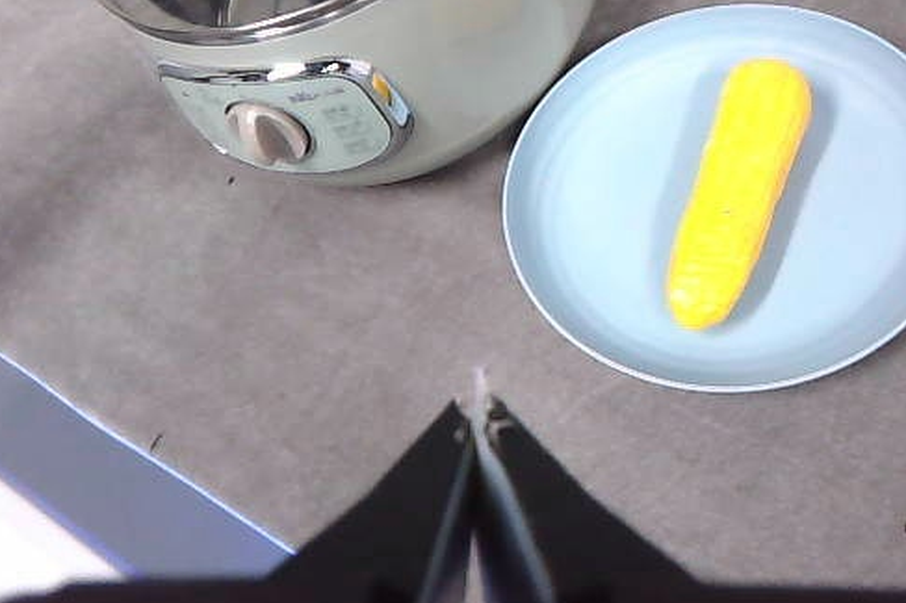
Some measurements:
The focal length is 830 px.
The yellow corn seen at (765, 102) has a width of 3.5 centimeters.
In the real world, the longest dimension of the yellow corn seen at (765, 102) is about 12.8 centimeters.
The yellow corn seen at (765, 102) is at a depth of 36.8 centimeters.
